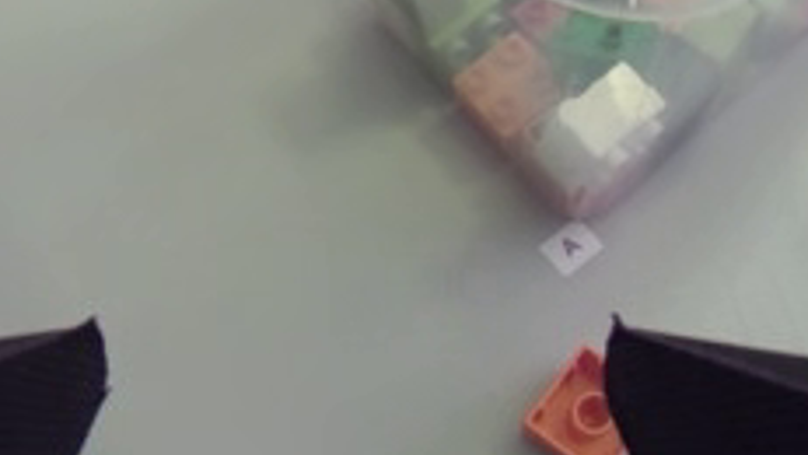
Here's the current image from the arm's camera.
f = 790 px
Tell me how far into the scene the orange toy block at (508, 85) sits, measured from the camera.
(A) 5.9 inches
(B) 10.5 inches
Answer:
(B)
